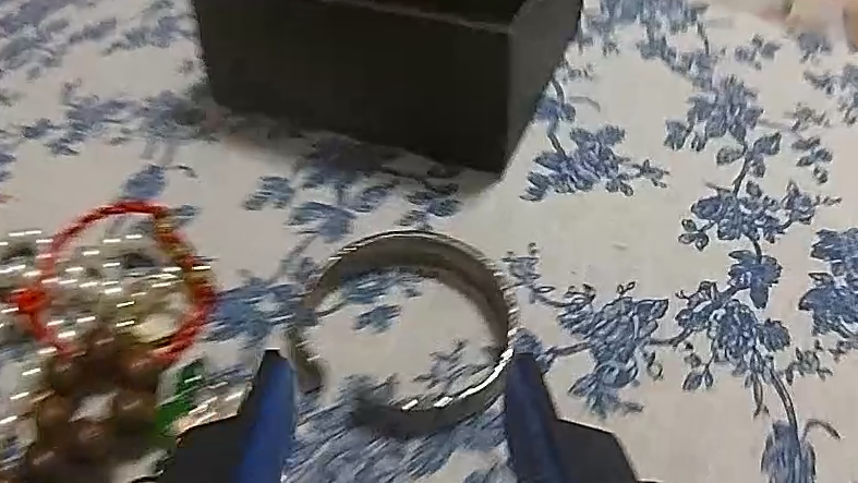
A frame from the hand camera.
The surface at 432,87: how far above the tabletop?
It's 1.3in up.
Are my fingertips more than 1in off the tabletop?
yep
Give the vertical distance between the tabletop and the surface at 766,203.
Its height is 0.0in.
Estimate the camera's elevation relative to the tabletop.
It's 6.0in up.
